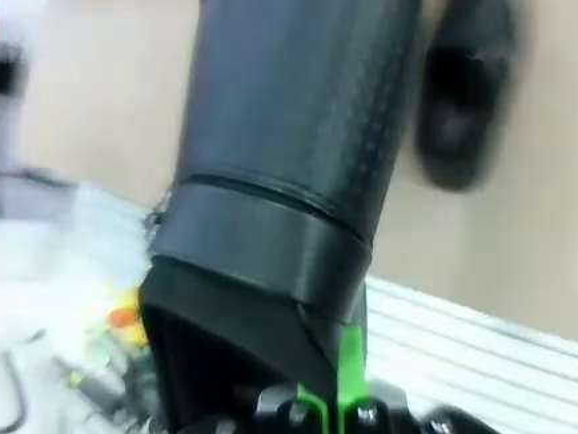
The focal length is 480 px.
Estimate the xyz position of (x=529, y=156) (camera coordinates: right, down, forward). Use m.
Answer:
(0.230, -0.059, 0.421)

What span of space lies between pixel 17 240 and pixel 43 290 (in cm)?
125.6

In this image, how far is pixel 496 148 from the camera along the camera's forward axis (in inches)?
17.18

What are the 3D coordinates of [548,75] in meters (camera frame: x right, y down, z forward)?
(0.249, -0.139, 0.408)

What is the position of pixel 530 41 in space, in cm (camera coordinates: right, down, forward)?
(23.7, -17.5, 41.5)

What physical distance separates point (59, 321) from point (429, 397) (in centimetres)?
62.2

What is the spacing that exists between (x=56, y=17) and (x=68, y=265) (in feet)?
1.64

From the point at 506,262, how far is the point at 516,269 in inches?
0.45

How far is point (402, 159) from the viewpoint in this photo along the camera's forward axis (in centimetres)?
48.6

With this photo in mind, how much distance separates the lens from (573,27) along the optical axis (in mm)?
392

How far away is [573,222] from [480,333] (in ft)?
0.74

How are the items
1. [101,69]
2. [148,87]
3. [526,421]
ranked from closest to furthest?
[526,421] < [148,87] < [101,69]

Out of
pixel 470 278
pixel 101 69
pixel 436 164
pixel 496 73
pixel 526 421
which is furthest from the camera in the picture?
pixel 101 69

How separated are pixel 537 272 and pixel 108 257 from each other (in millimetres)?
763

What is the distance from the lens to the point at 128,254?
872 mm

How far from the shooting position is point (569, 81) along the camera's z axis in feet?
1.31

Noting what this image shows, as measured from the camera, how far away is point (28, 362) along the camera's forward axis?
104.7cm

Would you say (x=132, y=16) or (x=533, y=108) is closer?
(x=533, y=108)

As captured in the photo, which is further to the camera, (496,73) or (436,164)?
(436,164)

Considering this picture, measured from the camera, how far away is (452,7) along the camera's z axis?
395mm

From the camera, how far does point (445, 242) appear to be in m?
0.46

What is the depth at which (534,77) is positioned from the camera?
1.362 feet

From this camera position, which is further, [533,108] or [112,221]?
[112,221]
